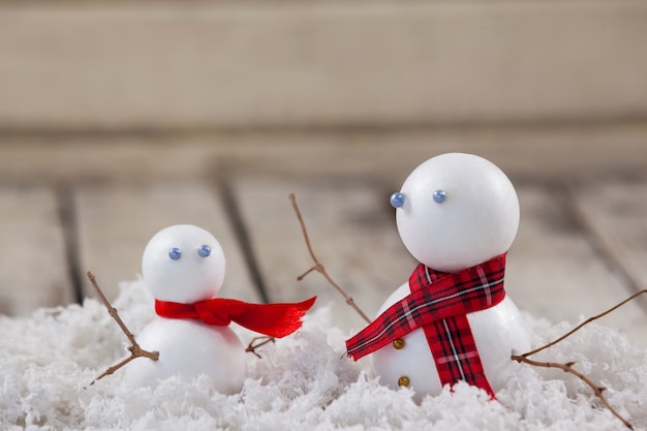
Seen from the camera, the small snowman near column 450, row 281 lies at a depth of 52 cm.
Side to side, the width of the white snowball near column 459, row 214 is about 4 cm.
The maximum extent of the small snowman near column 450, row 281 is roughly 8 cm.
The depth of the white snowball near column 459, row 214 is 51 cm.
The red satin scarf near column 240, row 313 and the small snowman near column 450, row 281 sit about 7 cm from each other.
